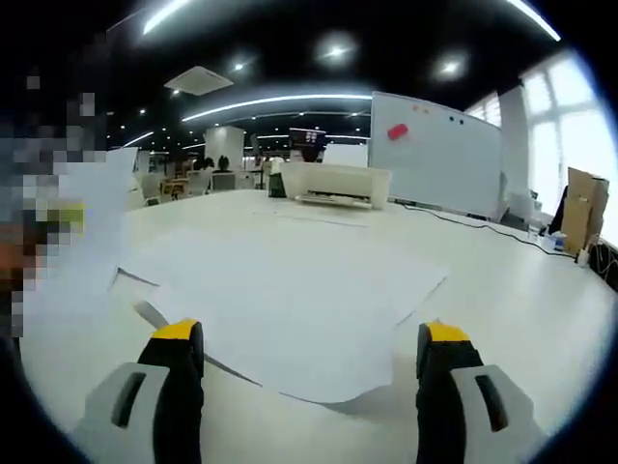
Q: Give me the range from the camera to the point at (x=420, y=304). Answer in m. Format: JSON
A: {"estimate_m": 0.17}
Q: What is the distance between the camera and the point at (x=209, y=229), in m? Format: JSON
A: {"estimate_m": 0.36}
Q: Could you estimate how far the point at (x=241, y=97) is from the camera, in m? Format: JSON
A: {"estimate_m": 3.44}
Q: Depth-wise, the point at (x=248, y=152) or the point at (x=281, y=106): which comes first? Format: JSON
A: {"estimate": "point at (x=281, y=106)"}
Q: Estimate the distance between the camera and the point at (x=170, y=295). Answer in m. Format: JSON
A: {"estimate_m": 0.15}
Q: How far away does the point at (x=209, y=105) sit from the point where this was shot, in m? Format: JSON
A: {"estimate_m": 3.59}
